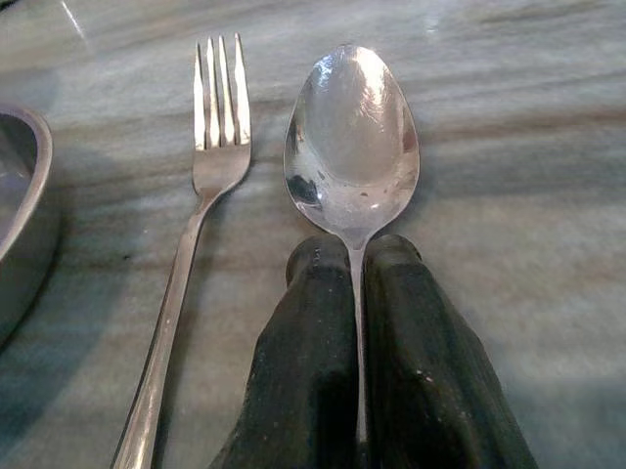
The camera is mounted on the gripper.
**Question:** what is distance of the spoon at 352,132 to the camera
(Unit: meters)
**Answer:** Its depth is about 0.12 m.

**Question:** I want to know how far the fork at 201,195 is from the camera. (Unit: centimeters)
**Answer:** Somewhere near 13 cm.

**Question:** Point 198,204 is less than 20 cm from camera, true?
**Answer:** Yep.

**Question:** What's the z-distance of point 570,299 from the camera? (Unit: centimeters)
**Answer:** Around 9 cm.

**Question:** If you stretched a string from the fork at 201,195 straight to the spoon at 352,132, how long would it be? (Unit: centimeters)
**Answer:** My estimate is 5 cm.

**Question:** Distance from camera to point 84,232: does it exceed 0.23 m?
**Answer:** Nope.

